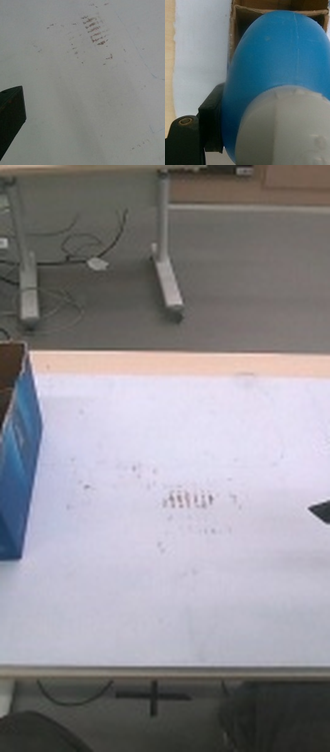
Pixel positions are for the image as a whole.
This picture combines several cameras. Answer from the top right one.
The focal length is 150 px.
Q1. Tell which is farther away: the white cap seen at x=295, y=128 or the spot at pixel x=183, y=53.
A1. The spot at pixel x=183, y=53.

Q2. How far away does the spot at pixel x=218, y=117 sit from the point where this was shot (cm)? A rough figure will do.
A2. 9 cm.

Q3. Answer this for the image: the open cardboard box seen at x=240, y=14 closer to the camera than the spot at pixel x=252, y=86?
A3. No.

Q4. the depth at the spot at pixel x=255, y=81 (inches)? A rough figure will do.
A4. 3 in.

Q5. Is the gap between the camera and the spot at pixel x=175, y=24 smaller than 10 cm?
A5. No.

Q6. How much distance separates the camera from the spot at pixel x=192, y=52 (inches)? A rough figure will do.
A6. 13 in.

